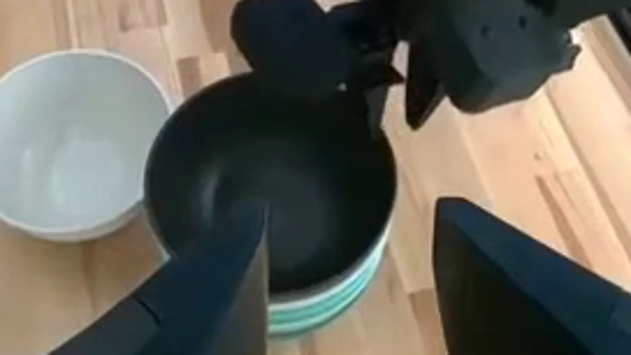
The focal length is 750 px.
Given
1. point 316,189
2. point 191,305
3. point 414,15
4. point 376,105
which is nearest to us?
point 191,305

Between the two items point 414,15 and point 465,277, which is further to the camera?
point 414,15

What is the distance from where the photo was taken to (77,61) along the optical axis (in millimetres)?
581

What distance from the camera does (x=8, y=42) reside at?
0.664 meters

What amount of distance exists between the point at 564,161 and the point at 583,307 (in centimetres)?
60.5

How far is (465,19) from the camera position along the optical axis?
1.119 ft

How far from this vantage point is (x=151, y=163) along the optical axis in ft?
1.505

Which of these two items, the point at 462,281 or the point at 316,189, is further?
the point at 316,189

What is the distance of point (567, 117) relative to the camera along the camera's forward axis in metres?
0.670

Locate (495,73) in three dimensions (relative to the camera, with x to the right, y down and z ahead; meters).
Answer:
(0.080, -0.047, 0.337)

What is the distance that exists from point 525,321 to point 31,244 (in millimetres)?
560

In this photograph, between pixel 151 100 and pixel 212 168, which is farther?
pixel 151 100

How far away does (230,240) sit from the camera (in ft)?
0.299

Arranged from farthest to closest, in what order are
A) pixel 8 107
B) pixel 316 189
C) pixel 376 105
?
pixel 8 107 > pixel 316 189 > pixel 376 105

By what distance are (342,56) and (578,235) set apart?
0.340 m

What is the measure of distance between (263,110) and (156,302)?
425 millimetres

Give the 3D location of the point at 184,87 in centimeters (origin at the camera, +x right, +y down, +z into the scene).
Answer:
(-11.5, -8.0, 65.6)

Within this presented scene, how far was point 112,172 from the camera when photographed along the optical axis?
600mm

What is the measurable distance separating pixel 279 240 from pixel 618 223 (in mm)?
307

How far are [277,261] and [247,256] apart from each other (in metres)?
0.384

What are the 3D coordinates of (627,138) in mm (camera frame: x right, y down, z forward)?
(270, -35, 664)

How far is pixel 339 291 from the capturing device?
1.478ft

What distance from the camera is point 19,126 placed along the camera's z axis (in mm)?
571
